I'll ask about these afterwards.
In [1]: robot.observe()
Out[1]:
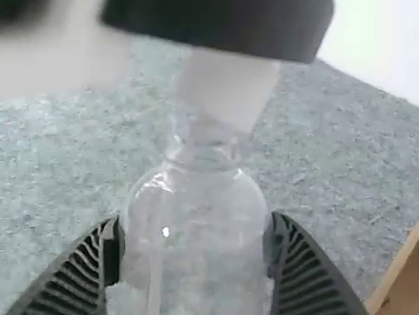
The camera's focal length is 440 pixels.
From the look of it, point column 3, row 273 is 25.7 centimetres from the camera.
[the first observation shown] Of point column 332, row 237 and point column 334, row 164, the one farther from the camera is point column 334, row 164.
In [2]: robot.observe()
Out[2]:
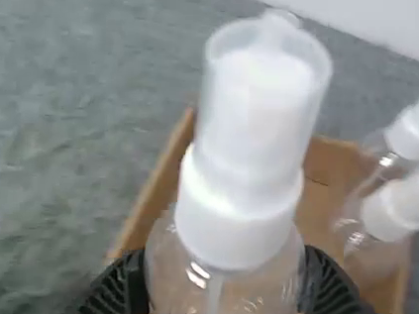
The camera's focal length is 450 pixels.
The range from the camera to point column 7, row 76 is 35.1 centimetres.
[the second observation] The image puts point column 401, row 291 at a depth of 23.3 centimetres.
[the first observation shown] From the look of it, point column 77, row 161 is 32.3 centimetres from the camera.
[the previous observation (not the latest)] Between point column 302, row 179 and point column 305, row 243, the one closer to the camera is point column 305, row 243.
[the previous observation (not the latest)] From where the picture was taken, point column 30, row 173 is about 31.2 centimetres away.
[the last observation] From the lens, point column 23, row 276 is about 27.5 centimetres away.
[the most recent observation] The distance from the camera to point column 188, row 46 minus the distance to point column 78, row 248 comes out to 9.0 centimetres.
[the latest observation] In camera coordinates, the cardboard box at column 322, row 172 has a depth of 30.9 centimetres.
